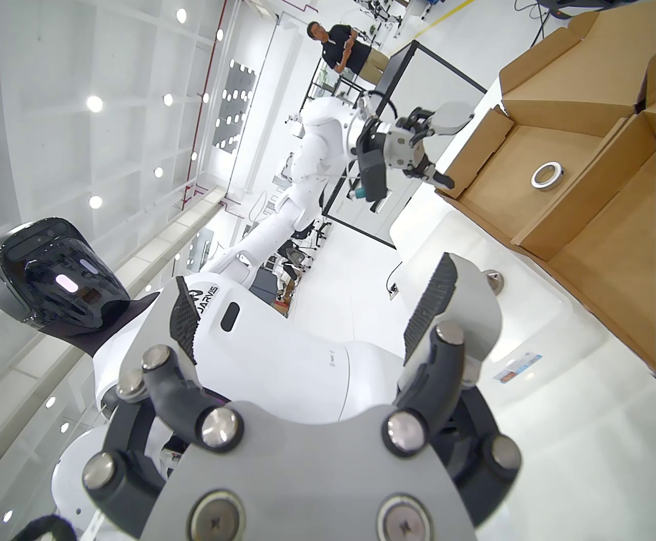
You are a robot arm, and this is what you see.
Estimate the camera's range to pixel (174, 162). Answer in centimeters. 610 cm.
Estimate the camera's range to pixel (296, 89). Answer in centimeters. 600 cm.
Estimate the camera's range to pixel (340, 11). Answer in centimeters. 530 cm.
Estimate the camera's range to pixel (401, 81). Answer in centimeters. 85 cm.
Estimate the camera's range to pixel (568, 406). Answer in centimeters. 27 cm.
